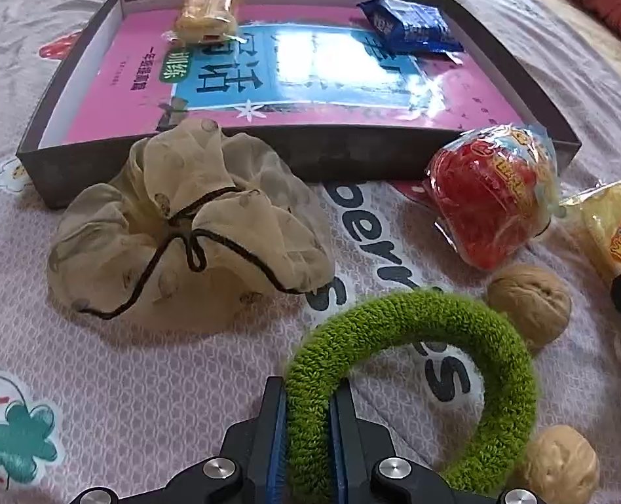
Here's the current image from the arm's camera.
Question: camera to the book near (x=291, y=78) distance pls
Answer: About 239 mm

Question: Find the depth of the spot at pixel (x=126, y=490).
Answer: About 100 mm

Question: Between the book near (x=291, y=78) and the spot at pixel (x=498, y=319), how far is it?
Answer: About 193 mm

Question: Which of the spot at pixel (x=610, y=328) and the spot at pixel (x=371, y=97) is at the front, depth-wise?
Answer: The spot at pixel (x=610, y=328)

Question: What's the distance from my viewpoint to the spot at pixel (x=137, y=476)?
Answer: About 103 mm

